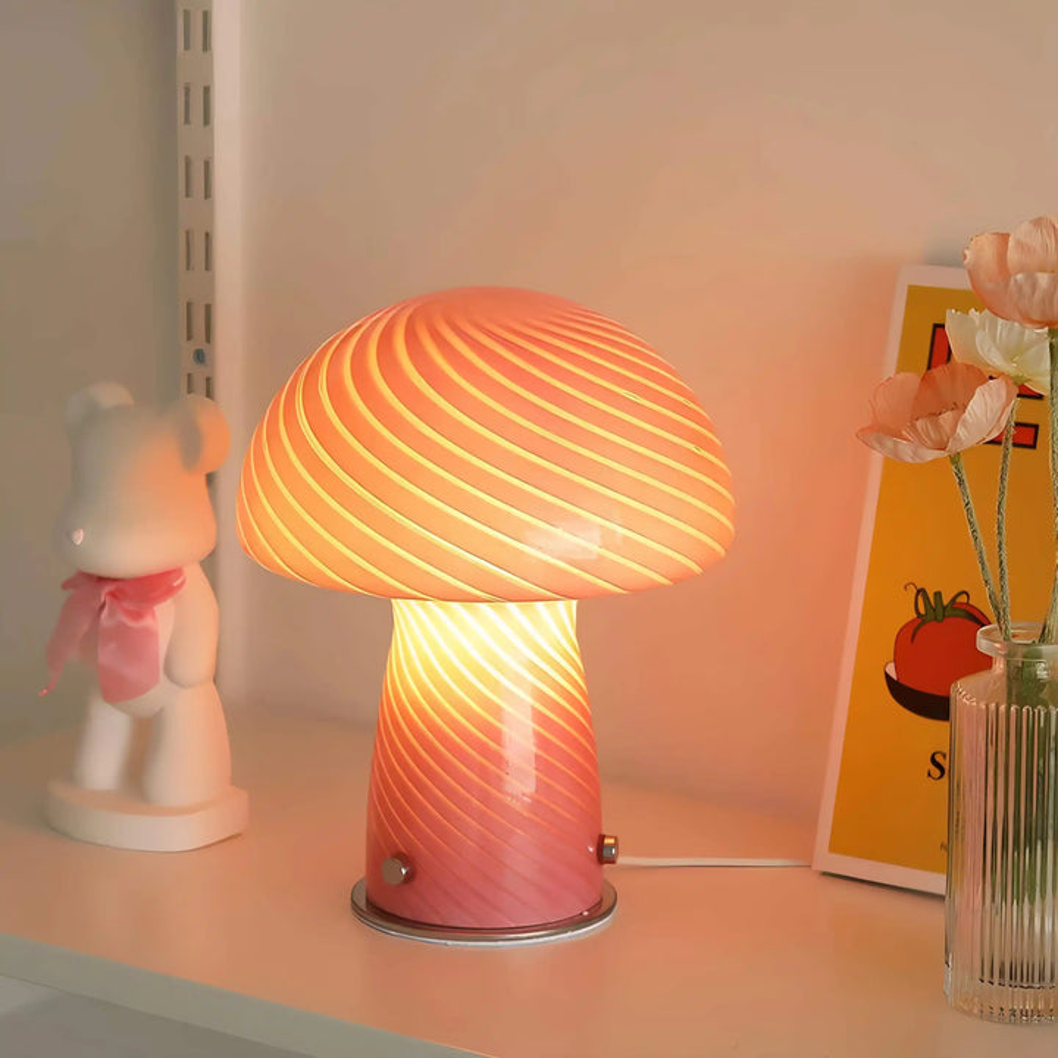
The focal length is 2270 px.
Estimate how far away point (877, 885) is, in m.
0.91
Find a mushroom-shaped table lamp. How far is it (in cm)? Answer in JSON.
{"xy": [485, 579], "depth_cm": 78.4}
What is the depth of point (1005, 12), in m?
0.92
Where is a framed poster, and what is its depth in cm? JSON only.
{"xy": [923, 616], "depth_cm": 91.4}
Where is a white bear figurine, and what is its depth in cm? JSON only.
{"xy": [144, 625], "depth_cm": 93.0}
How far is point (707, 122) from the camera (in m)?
0.98
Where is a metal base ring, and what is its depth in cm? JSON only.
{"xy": [482, 935], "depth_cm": 84.8}
